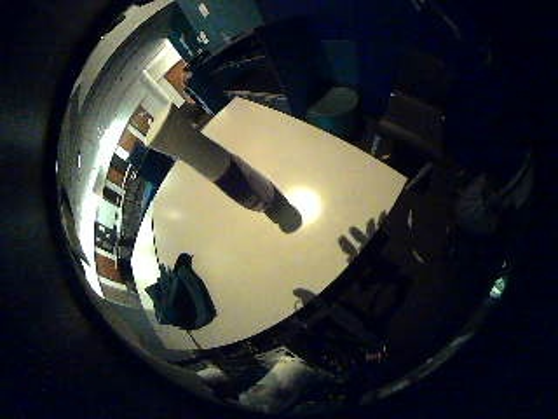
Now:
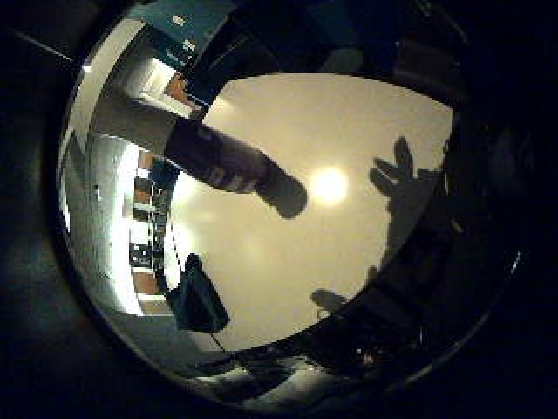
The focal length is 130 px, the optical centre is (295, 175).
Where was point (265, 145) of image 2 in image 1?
[272, 177]
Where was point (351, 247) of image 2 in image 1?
[326, 253]
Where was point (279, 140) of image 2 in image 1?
[284, 176]
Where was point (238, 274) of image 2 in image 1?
[234, 274]
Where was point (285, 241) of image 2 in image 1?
[281, 248]
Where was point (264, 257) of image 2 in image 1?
[263, 259]
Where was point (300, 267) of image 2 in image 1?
[291, 266]
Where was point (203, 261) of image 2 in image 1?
[192, 261]
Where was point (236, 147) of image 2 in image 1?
[260, 180]
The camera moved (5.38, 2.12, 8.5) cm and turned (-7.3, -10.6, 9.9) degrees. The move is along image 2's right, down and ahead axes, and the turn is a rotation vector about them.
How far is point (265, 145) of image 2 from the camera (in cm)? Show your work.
In image 1: (272, 177)
Lens distortion: small
With the camera's turn undone = (272, 177) rotated by (7.3, 10.6, -9.9) degrees = (295, 162)
Shift in x = 295 − 265 = 30 px
Pixels from centre = 295 − 295 = 0 px
Depth = (focal length × move right − pixels from centre × move ahead) / shift = (130 × 5.38 − 0 × 8.5) / 30 = (699.4 − 0) / 30 = 699.4 / 30 = 23.3 cm
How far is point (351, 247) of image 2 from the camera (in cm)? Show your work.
In image 1: (326, 253)
Lens distortion: too large to triangulate
Depth ≈ 12.1 cm
